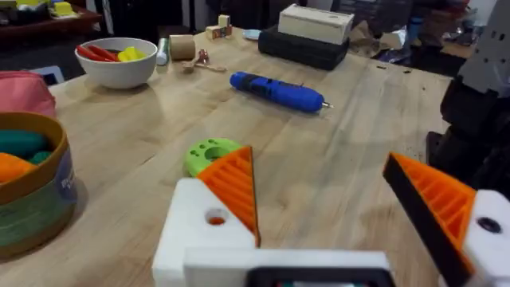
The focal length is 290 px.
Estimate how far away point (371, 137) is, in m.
0.534
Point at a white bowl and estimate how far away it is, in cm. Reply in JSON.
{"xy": [119, 66], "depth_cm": 53.6}
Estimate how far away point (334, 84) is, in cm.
71.7
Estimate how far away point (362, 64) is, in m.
0.859
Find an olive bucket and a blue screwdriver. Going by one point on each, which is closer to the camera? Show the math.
Olive bucket: pixel (28, 195), depth ≈ 26.1 cm
Blue screwdriver: pixel (279, 90), depth ≈ 58.1 cm
Depths: 26.1 < 58.1
Closer: olive bucket
